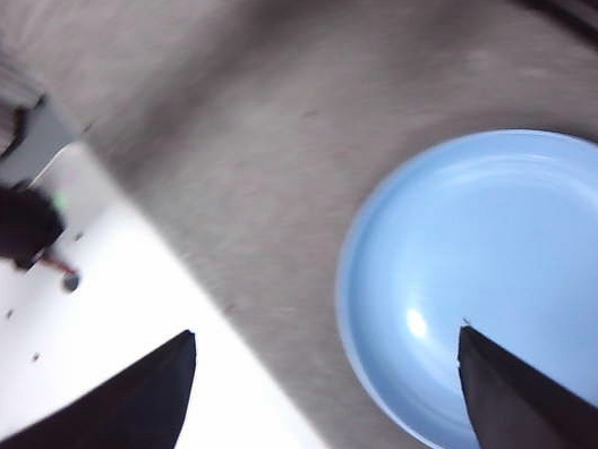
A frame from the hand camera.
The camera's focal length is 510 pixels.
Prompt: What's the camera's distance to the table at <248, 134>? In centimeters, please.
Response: 41.0 centimeters, roughly.

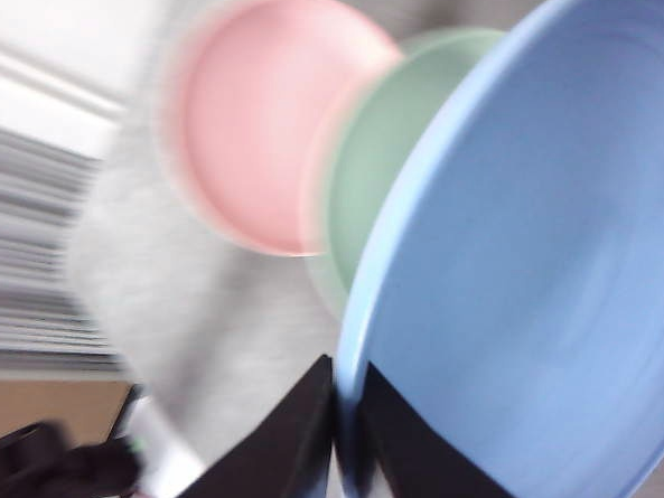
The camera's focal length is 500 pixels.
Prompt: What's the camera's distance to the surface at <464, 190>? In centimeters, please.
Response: 13.2 centimeters, roughly.

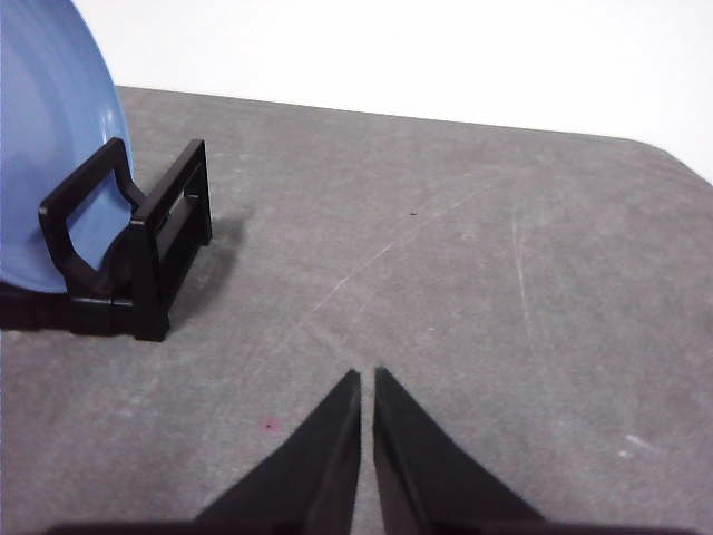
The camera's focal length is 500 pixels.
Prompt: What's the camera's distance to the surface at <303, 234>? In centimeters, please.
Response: 40.8 centimeters, roughly.

